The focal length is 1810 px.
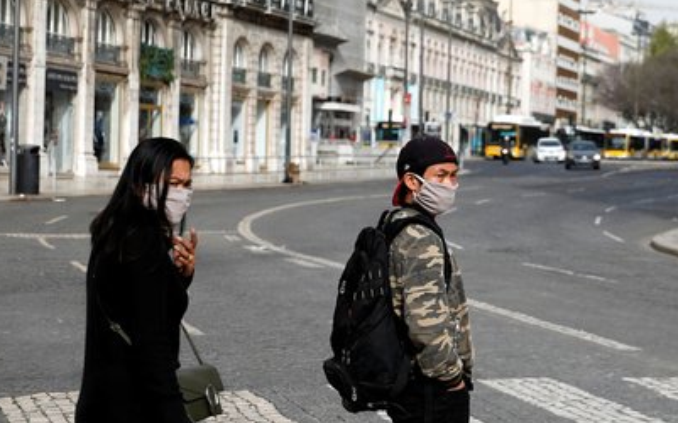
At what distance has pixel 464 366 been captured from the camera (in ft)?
19.2

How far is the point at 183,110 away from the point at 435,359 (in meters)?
63.8

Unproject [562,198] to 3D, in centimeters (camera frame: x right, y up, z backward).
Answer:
(614, 35, -4959)

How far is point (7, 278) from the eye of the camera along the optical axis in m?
19.1

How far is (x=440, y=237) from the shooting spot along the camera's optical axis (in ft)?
19.1

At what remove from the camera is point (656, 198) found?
53.7 m

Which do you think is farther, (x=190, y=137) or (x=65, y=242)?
(x=190, y=137)

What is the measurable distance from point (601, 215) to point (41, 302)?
1030 inches

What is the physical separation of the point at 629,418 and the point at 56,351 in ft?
15.4

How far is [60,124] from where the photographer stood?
195 feet

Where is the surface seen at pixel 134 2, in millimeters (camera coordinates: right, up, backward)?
(-6997, 7153, -63071)

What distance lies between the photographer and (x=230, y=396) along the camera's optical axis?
11197 millimetres

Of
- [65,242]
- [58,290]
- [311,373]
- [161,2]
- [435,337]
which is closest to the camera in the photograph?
[435,337]

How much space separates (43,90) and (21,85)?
1.56 metres

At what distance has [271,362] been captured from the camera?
1276cm

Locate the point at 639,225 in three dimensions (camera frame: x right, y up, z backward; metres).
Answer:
(6.35, -0.30, -37.89)

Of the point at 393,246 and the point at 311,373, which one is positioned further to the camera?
the point at 311,373

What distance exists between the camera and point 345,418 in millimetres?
10397

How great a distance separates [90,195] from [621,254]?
2010 cm

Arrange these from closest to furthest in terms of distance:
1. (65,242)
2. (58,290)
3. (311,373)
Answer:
(311,373)
(58,290)
(65,242)

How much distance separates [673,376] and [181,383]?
25.5 ft

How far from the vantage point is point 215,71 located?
7050 cm

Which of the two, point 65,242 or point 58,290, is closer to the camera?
point 58,290
